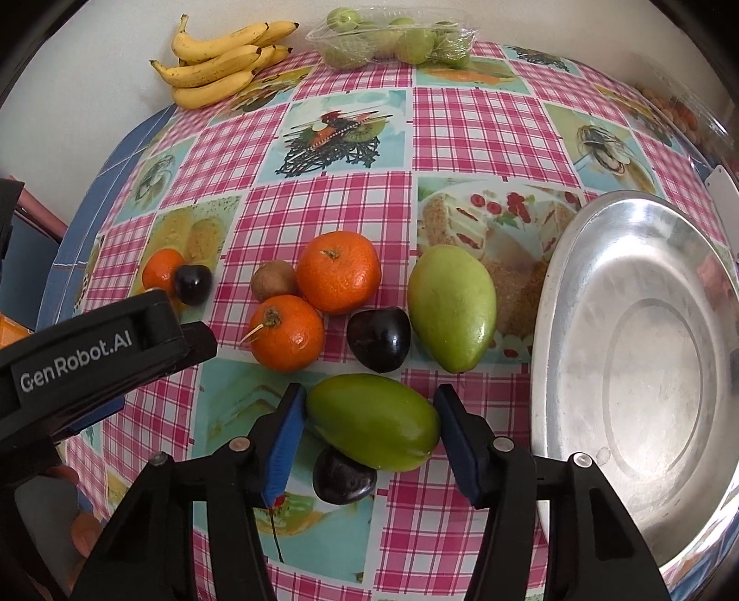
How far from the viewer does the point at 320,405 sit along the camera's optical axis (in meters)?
0.11

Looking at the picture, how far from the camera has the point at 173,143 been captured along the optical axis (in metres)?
0.28

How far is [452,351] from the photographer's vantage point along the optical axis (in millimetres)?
105

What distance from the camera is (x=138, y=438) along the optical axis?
0.14 m

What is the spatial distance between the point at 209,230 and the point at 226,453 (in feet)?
0.59

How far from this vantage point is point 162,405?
14.5cm

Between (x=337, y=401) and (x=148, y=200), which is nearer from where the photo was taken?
(x=337, y=401)

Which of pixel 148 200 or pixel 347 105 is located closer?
pixel 347 105

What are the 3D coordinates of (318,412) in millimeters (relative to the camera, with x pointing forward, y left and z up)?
(107, 21, -45)

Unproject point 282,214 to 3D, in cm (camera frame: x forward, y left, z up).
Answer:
(17.9, 5.8, 5.8)

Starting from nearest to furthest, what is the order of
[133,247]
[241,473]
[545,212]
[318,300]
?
[241,473] → [318,300] → [545,212] → [133,247]

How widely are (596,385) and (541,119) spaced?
21.7cm

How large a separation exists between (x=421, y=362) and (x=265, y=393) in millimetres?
82

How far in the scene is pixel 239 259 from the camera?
0.17m

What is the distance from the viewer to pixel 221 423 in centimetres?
13.5

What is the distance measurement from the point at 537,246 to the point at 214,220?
8.86 inches

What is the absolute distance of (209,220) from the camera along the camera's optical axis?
0.19 metres

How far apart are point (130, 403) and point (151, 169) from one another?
29.6 cm

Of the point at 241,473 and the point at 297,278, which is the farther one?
the point at 297,278

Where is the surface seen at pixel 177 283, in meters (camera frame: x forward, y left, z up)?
(0.153, 0.123, 0.013)

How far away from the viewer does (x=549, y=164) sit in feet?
0.52

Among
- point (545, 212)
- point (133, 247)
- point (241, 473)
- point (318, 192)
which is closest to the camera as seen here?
point (241, 473)

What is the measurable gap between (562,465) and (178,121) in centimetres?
56.1
